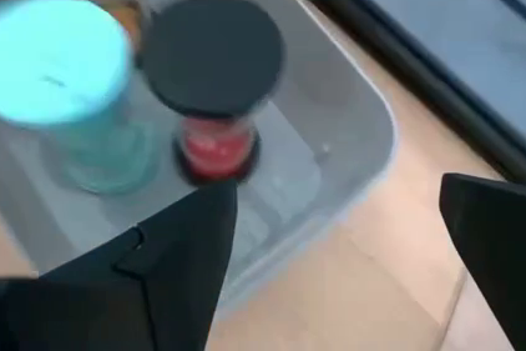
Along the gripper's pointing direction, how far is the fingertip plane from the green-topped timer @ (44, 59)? 2.4 cm
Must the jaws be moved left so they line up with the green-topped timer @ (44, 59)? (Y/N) Y
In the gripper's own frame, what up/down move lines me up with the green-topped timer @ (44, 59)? up 3.2 cm
